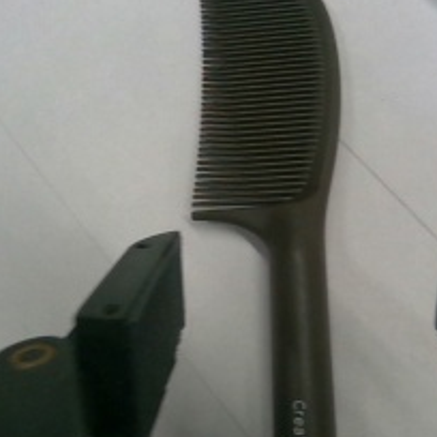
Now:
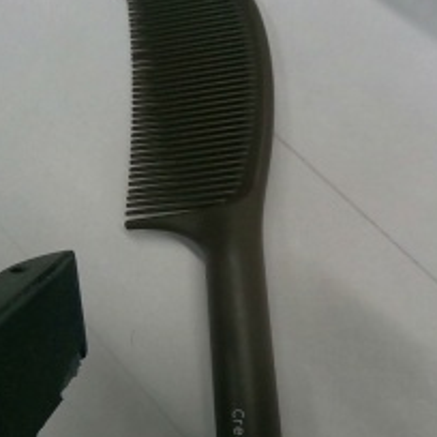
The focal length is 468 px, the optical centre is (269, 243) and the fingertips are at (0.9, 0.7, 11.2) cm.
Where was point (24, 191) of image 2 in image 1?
[92, 176]
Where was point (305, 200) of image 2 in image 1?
[365, 204]
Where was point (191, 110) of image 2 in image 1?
[260, 109]
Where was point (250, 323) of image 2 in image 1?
[311, 318]
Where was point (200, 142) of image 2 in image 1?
[268, 140]
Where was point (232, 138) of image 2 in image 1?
[300, 138]
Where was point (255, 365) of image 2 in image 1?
[315, 359]
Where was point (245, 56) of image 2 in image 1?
[314, 60]
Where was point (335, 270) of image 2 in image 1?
[392, 275]
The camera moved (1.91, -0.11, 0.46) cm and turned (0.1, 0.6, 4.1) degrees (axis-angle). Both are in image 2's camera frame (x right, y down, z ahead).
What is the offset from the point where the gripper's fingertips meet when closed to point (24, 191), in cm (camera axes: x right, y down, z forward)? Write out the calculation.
Match in image 1: (92, 176)
Lens distortion: small
With the camera's turn undone = (92, 176) rotated by (-0.1, -0.6, -4.1) degrees = (82, 190)
Parallax in x = 82 - 24 = 58 px
Pixels from centre = 82 - 269 = -187 px
Depth = (focal length * move right - pixels from centre * move ahead) / parallax = (468 * 1.91 - (-187) * 0.46) / 58 = (893.88 - (-86.02)) / 58 = 979.9 / 58 = 16.9 cm
Right of the camera = (x - centre x) * depth / focal length = (24 - 269) * 16.9 / 468 = -8.8 cm
Down from the camera = (y - centre y) * depth / focal length = (191 - 243) * 16.9 / 468 = -1.9 cm
Offset = (right, down, depth) - fingertips = (-8.8, -1.9, 16.9) - (0.9, 0.7, 11.2) = (-9.7, -2.6, 5.7) cm
Between the fingers? no
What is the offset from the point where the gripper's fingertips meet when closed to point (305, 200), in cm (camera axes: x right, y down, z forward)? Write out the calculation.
Match in image 1: (365, 204)
Lens distortion: small
With the camera's turn undone = (365, 204) rotated by (-0.1, -0.6, -4.1) degrees = (357, 198)
Parallax in x = 357 - 305 = 52 px
Pixels from centre = 357 - 269 = 88 px
Depth = (focal length * move right - pixels from centre * move ahead) / parallax = (468 * 1.91 - 88 * 0.46) / 52 = (893.88 - 40.48) / 52 = 853.4 / 52 = 16.4 cm
Right of the camera = (x - centre x) * depth / focal length = (305 - 269) * 16.4 / 468 = 1.3 cm
Down from the camera = (y - centre y) * depth / focal length = (200 - 243) * 16.4 / 468 = -1.5 cm
Offset = (right, down, depth) - fingertips = (1.3, -1.5, 16.4) - (0.9, 0.7, 11.2) = (0.4, -2.2, 5.2) cm
Between the fingers? no
